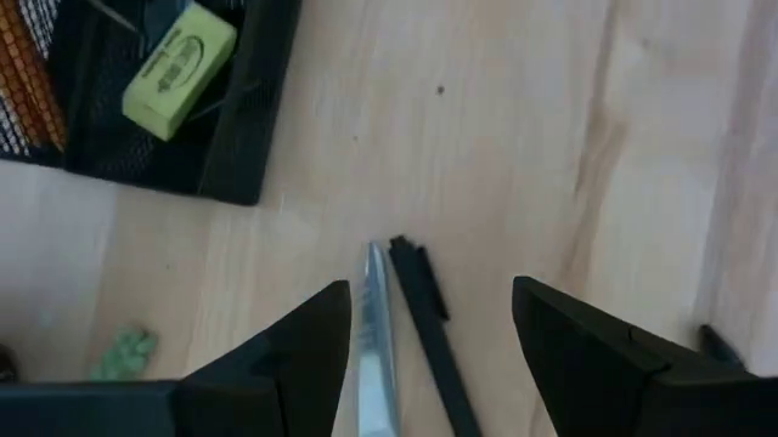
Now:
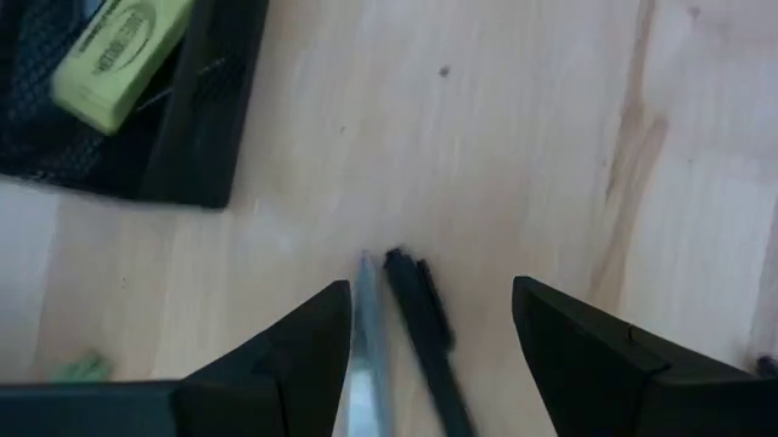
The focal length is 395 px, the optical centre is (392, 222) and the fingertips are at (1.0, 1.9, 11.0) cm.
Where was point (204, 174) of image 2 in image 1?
[239, 175]
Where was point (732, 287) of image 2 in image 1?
[678, 269]
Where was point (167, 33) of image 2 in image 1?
[213, 60]
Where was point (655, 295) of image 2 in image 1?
[616, 277]
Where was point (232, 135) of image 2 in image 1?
[263, 142]
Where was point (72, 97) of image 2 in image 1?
[138, 112]
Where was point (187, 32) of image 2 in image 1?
[232, 59]
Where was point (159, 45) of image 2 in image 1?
[207, 70]
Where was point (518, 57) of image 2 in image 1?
[502, 78]
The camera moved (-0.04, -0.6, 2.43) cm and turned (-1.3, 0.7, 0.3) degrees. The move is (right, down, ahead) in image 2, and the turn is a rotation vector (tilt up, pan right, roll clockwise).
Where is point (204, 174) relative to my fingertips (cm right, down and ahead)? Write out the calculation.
Same point in image 1: (239, 175)
Lens distortion: small
With the camera's turn undone = (239, 175) rotated by (1.3, -0.7, -0.3) degrees = (233, 166)
Disparity in x = 233 - 204 = 29 px
Pixels from centre = 233 - 392 = -159 px
Depth = (focal length * move right - pixels from centre * move ahead) / disparity = (395 * (-0.04) - (-159) * 2.43) / 29 = (-15.8 - (-386.37)) / 29 = 370.57 / 29 = 12.8 cm
Right of the camera = (x - centre x) * depth / focal length = (204 - 392) * 12.8 / 395 = -6.1 cm
Down from the camera = (y - centre y) * depth / focal length = (174 - 222) * 12.8 / 395 = -1.6 cm
Offset = (right, down, depth) - fingertips = (-6.1, -1.6, 12.8) - (1.0, 1.9, 11.0) = (-7.1, -3.5, 1.8) cm
Between the fingers? no
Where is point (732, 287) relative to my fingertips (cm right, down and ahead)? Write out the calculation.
Same point in image 1: (678, 269)
Lens distortion: small
With the camera's turn undone = (678, 269) rotated by (1.3, -0.7, -0.3) degrees = (670, 258)
Disparity in x = 670 - 732 = -62 px
Pixels from centre = 670 - 392 = 278 px
Depth = (focal length * move right - pixels from centre * move ahead) / disparity = (395 * (-0.04) - 278 * 2.43) / (-62) = (-15.8 - 675.54) / (-62) = -691.34 / (-62) = 11.2 cm
Right of the camera ≈ 9.8 cm
Down from the camera ≈ 1.9 cm
Offset = (right, down, depth) - fingertips = (9.8, 1.9, 11.2) - (1.0, 1.9, 11.0) = (8.8, 0.0, 0.2) cm
Between the fingers? no
